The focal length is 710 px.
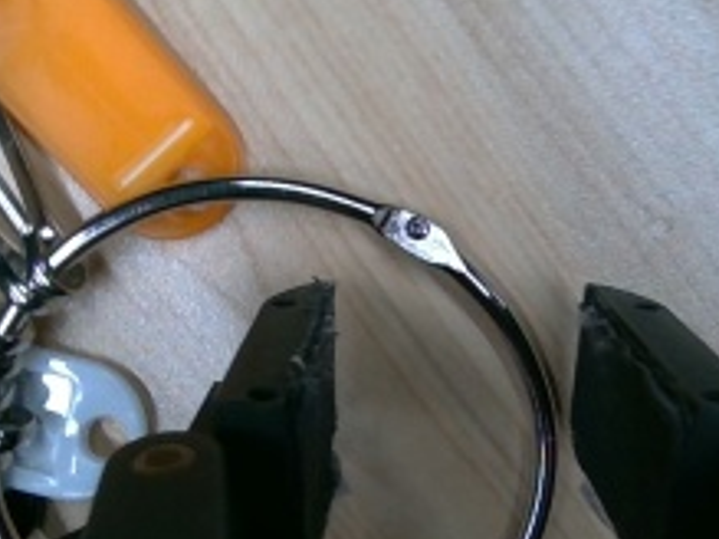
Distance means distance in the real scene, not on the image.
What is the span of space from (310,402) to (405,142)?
4.6cm

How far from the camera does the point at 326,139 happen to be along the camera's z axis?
4.22 inches

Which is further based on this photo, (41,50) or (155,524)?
(41,50)

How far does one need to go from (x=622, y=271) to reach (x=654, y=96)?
1.03 inches

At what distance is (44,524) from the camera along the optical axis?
112mm

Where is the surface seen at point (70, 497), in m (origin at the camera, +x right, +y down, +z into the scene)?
(-0.045, 0.036, 0.112)

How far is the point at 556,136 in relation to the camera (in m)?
0.106

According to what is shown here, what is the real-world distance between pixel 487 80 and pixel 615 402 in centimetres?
5.1

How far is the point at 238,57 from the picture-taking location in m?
0.106

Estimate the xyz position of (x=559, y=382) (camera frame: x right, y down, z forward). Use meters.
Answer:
(0.032, 0.018, 0.111)

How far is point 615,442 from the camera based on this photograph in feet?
0.266

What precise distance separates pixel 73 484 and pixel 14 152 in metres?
0.051

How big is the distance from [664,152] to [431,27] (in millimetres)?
39

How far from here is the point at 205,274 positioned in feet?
0.362

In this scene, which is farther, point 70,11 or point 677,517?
point 70,11

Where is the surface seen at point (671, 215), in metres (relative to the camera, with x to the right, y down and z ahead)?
(0.048, -0.008, 0.107)

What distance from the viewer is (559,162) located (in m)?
0.106

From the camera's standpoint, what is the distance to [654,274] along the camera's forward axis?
0.355ft

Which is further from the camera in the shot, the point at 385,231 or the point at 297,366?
the point at 385,231

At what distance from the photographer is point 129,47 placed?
0.103m
